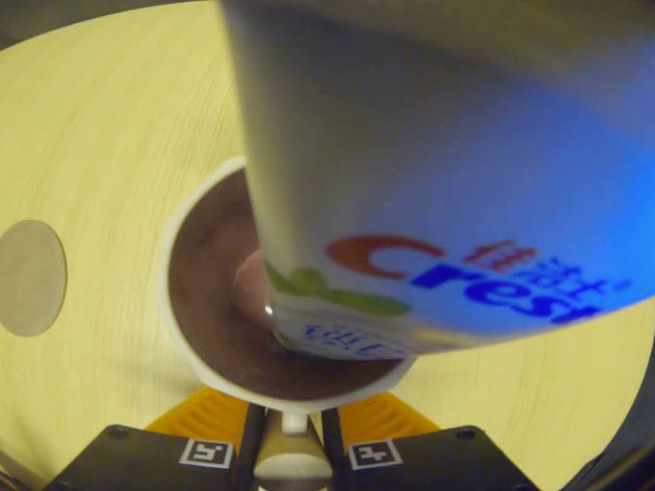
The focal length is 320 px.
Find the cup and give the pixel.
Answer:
[176, 263]

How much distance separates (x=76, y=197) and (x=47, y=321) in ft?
0.345

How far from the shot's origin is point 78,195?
162 mm

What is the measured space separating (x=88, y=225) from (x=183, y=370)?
12.5 centimetres

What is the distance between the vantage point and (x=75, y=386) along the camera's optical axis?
133 millimetres

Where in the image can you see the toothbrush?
(292, 460)

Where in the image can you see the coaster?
[27, 278]

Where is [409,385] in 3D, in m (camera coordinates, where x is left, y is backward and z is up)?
(-0.055, -0.177, -0.103)

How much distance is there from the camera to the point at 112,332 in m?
0.150

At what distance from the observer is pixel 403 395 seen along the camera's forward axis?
0.572ft

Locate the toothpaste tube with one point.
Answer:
(445,168)

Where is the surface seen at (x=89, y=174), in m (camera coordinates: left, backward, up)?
(0.171, -0.167, 0.058)

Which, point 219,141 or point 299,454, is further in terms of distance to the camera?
point 219,141

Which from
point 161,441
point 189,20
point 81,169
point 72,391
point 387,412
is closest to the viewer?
point 161,441

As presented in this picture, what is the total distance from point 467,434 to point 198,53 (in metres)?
0.333

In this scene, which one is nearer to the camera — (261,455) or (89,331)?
(261,455)

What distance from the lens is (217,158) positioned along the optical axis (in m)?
0.185

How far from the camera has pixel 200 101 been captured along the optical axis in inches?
7.63

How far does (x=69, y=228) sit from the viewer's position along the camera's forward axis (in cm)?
15.6

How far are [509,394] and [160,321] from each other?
0.263m

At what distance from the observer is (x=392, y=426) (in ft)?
0.277
